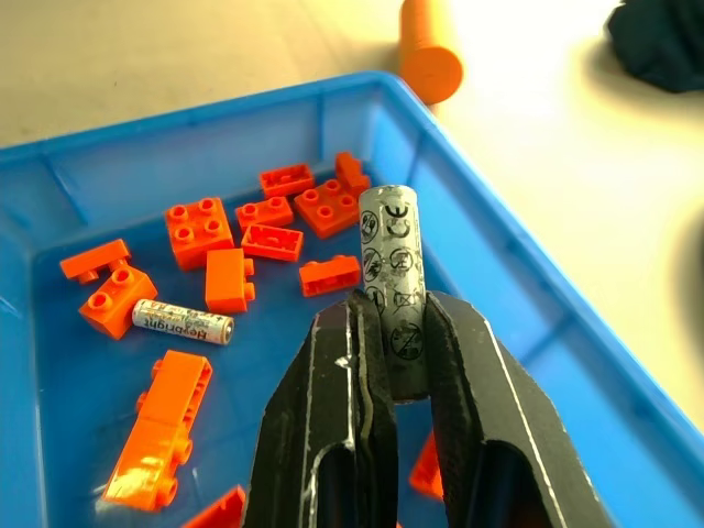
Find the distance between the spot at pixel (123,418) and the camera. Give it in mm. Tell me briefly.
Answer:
187 mm from the camera.
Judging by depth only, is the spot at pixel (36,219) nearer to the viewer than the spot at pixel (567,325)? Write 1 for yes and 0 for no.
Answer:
0
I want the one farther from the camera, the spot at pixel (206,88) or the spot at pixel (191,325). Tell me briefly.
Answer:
the spot at pixel (206,88)
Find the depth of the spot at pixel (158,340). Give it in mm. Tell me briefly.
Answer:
Looks like 205 mm.
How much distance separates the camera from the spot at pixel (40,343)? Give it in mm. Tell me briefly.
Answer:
Approximately 202 mm.
